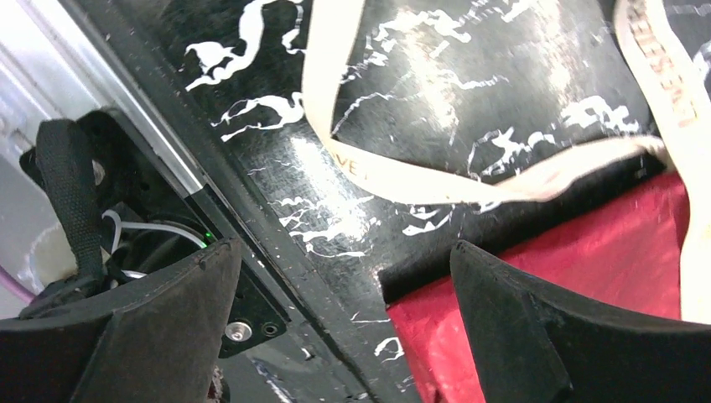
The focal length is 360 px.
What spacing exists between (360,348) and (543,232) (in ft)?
0.566

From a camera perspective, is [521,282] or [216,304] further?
[216,304]

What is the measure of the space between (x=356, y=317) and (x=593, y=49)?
0.240 m

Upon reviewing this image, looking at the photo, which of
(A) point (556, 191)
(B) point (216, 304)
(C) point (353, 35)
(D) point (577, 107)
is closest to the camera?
(B) point (216, 304)

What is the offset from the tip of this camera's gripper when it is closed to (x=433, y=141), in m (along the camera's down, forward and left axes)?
(-0.057, 0.076, -0.055)

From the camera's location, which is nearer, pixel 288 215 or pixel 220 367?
pixel 288 215

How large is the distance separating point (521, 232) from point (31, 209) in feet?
1.089

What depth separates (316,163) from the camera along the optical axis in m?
0.228

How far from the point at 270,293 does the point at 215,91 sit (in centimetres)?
15.1

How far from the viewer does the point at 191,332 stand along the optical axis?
105 mm

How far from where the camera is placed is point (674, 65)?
8.36 inches

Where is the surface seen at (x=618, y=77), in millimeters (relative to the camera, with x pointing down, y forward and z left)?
(-76, 214, -161)

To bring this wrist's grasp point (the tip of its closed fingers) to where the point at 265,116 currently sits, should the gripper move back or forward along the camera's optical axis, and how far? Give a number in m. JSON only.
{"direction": "forward", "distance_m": 0.063}

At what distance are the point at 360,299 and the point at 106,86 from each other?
0.711ft

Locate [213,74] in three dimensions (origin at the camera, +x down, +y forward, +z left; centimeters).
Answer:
(-7.2, 20.0, 7.5)

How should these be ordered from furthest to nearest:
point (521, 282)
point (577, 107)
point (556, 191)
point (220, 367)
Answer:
point (220, 367) > point (556, 191) > point (577, 107) > point (521, 282)

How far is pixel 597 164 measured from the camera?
0.786 feet

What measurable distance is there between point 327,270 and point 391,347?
9.8 centimetres

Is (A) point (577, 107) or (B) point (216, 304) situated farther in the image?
(A) point (577, 107)

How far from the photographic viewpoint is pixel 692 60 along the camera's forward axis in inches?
8.35

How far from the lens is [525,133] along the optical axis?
8.92 inches

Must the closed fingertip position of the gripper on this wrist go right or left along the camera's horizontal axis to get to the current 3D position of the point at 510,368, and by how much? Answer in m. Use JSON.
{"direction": "right", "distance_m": 0.045}

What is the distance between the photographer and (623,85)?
216 mm

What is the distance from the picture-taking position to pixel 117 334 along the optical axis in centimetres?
7.2

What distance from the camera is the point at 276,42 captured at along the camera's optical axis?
19.5 centimetres

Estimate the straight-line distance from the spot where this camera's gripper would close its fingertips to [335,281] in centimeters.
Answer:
12.9

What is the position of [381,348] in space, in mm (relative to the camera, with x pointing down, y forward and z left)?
(122, 308, -28)
